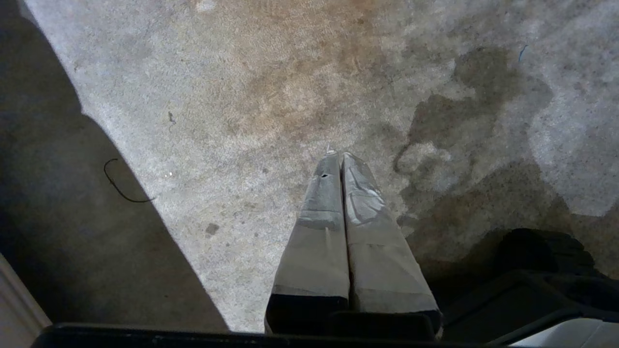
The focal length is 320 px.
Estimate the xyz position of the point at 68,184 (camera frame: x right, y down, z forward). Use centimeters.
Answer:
(-40.3, 0.9, 51.8)

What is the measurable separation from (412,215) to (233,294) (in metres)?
0.34

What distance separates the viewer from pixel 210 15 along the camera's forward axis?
1.469 feet

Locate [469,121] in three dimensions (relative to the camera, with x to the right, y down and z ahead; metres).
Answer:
(0.242, -0.088, 0.469)

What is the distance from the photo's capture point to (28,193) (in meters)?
0.52

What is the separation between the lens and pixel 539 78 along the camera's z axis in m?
0.45

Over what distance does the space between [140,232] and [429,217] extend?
487 mm

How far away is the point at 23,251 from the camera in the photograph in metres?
0.55

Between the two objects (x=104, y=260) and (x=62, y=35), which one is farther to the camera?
(x=104, y=260)

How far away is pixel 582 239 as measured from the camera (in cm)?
50.7

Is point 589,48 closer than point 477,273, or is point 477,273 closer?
point 589,48

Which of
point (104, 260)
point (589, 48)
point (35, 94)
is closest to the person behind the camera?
point (589, 48)

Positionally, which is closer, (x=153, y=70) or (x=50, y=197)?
(x=153, y=70)

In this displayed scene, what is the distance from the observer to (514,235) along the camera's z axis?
479 millimetres

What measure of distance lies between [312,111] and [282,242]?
0.22 meters

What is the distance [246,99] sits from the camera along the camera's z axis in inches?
18.66

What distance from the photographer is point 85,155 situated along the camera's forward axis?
0.51m

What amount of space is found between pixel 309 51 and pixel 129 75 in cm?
27.6

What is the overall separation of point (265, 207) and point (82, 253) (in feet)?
1.12

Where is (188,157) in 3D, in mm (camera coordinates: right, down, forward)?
(-194, -34, 499)

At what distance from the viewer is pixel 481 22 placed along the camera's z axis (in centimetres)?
43.6

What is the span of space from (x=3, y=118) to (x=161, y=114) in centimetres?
25.8

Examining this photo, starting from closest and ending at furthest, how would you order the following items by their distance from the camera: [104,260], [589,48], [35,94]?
[589,48] → [35,94] → [104,260]
